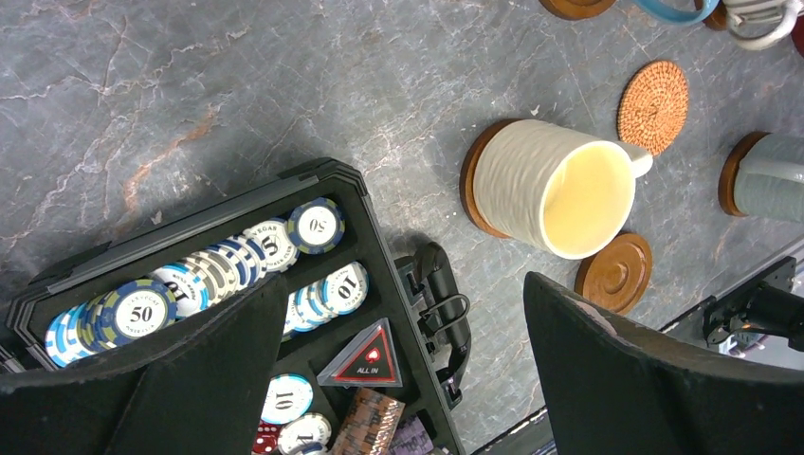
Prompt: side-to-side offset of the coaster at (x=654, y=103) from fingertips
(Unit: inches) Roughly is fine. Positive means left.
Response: -10

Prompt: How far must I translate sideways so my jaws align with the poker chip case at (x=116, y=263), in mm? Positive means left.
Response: +161

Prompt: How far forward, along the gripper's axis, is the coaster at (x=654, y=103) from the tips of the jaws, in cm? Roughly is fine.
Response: 28

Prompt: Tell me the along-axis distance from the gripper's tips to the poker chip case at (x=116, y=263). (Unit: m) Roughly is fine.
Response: 0.05

